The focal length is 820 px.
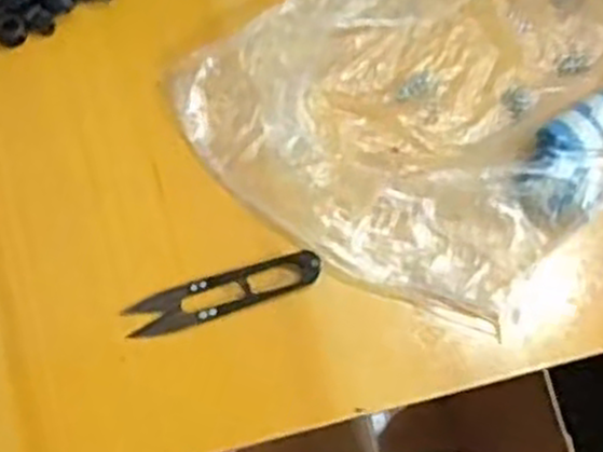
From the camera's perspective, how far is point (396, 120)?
0.475 m

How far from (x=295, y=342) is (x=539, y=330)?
0.418 ft

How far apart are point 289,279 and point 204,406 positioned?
3.11 inches

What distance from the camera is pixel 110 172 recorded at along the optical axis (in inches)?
17.39

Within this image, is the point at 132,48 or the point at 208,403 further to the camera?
the point at 132,48

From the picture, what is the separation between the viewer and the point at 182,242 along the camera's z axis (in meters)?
0.430

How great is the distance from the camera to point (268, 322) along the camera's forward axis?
425mm

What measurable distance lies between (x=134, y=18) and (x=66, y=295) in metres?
0.166

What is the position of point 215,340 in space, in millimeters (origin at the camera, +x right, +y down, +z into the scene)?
(-46, 60, 418)

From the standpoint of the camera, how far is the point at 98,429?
395mm

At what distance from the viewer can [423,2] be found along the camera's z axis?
495 millimetres

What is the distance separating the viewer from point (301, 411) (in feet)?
1.359

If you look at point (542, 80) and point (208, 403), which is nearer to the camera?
point (208, 403)

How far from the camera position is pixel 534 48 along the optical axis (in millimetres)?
498

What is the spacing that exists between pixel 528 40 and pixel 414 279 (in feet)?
0.527

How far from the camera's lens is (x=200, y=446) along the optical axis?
0.403 meters

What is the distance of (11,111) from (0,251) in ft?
0.271

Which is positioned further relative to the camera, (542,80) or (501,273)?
(542,80)

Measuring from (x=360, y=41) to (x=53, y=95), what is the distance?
176mm

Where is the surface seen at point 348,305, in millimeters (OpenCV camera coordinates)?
(23, 43, 433)

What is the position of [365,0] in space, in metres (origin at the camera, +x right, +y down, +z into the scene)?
(0.032, -0.124, 0.480)
